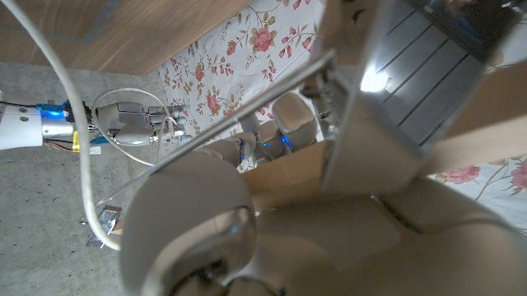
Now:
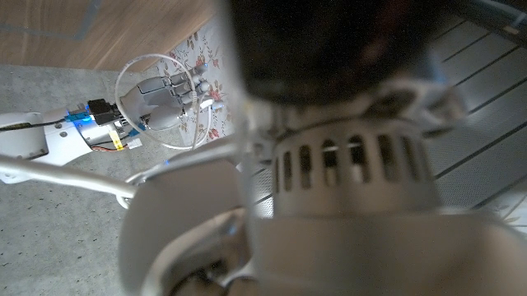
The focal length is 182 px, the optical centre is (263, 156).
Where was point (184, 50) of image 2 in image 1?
[185, 57]
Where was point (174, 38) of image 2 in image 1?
[177, 45]
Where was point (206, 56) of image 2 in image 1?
[205, 63]
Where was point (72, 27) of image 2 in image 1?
[83, 32]
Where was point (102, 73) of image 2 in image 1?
[105, 75]
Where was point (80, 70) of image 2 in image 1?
[84, 71]
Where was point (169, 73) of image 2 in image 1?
[169, 77]
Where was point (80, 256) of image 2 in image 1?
[73, 250]
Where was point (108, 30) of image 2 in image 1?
[115, 36]
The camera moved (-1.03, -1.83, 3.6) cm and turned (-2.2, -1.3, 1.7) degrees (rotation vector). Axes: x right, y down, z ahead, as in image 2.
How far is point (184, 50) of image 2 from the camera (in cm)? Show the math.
Same point in image 1: (185, 57)
Lens distortion: small, but non-square pixels can throw off triangulation
Depth by eye ≈ 66.4 cm
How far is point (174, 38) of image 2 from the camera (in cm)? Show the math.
Same point in image 1: (177, 45)
Lens distortion: small, but non-square pixels can throw off triangulation
Depth by eye ≈ 59.4 cm
